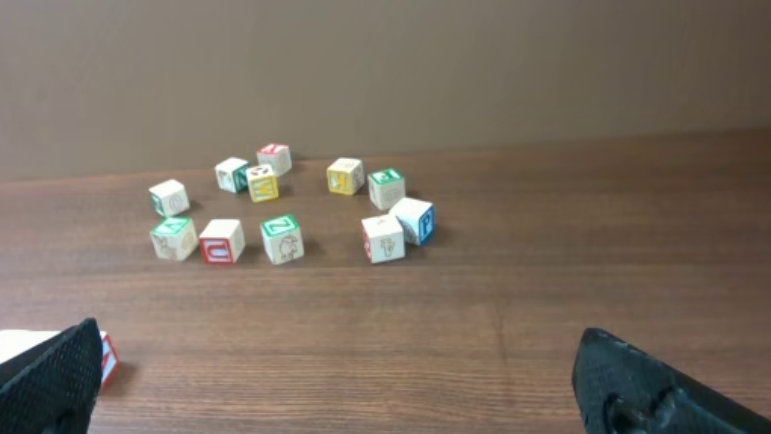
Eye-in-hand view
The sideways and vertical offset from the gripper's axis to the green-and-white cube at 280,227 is 5.4 centimetres to the left and 15.9 centimetres down.
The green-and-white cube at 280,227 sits 35.1 centimetres from the gripper's fingertips.
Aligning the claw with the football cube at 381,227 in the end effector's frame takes 3.5 centimetres to the right and 14.9 centimetres down.
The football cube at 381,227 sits 33.1 centimetres from the gripper's fingertips.
